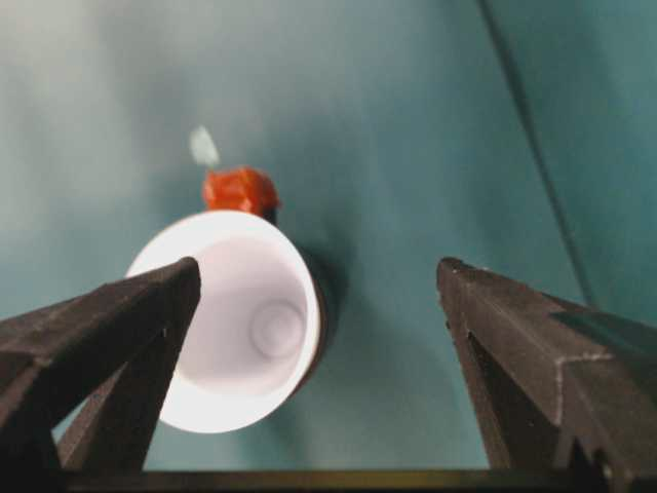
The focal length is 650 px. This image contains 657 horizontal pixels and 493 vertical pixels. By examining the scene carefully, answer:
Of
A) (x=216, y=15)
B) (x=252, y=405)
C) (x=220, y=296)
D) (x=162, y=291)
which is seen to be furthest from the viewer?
(x=216, y=15)

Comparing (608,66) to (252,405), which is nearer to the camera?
(252,405)

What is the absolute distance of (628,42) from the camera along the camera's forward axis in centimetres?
29.8

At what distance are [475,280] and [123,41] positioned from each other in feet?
0.92

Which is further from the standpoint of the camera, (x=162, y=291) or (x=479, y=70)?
(x=479, y=70)

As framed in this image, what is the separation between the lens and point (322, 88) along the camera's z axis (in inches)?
12.36

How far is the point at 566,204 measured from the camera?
30.7 cm

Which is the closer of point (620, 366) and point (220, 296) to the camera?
point (620, 366)

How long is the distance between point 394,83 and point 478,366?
0.23 meters

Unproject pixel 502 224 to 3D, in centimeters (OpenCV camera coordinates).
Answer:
(7.8, -2.5, 31.1)

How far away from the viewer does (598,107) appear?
302 millimetres

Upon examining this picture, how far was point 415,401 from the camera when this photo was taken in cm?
32.0

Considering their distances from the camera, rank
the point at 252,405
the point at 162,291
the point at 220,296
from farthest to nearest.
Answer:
the point at 220,296, the point at 252,405, the point at 162,291

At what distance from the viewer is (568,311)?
0.277ft

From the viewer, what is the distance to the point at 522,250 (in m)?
0.31

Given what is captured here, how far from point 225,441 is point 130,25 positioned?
21.7 centimetres

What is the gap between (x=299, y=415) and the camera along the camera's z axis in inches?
12.82

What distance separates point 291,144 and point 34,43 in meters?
0.14

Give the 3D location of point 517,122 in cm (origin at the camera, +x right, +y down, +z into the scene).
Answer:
(8.4, -7.4, 30.6)

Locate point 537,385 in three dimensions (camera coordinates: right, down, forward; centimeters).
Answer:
(2.3, 1.3, 7.5)

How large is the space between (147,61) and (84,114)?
0.04 meters

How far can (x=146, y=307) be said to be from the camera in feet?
0.31

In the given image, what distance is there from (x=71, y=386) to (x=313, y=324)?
161 millimetres
